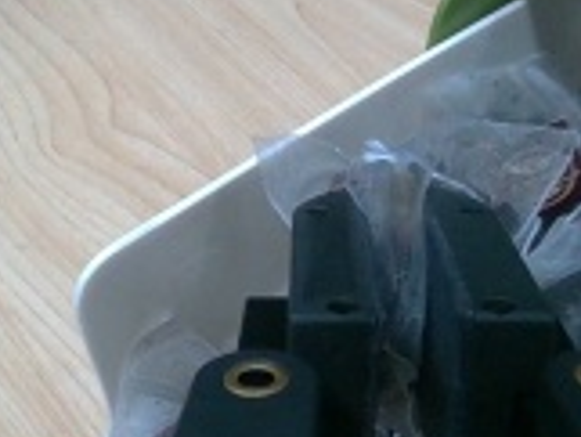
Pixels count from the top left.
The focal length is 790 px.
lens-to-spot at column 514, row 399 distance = 7.8cm
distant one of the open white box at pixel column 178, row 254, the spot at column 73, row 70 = the spot at column 73, row 70
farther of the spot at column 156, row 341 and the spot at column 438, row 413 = the spot at column 156, row 341
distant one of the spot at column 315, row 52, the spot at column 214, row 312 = the spot at column 315, row 52
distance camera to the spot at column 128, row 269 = 13.1cm
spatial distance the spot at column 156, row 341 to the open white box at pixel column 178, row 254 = 1.8cm
